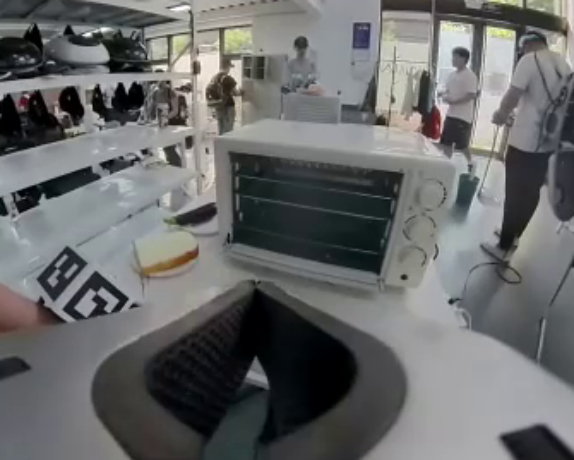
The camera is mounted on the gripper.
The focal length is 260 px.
closer one (point (x=107, y=297), the oven at (x=340, y=196)) = Point (x=107, y=297).
the oven at (x=340, y=196) distance from point (x=480, y=110) = 5.09m.
camera range to point (x=388, y=249) = 0.49m.
point (x=480, y=110) rearward offset from point (x=148, y=277) = 3.25m.
point (x=386, y=117) depth estimate = 4.10m.
deeper of point (x=227, y=117) and point (x=134, y=278) = Point (x=227, y=117).
Distance (point (x=227, y=117), point (x=386, y=117)) = 2.81m.
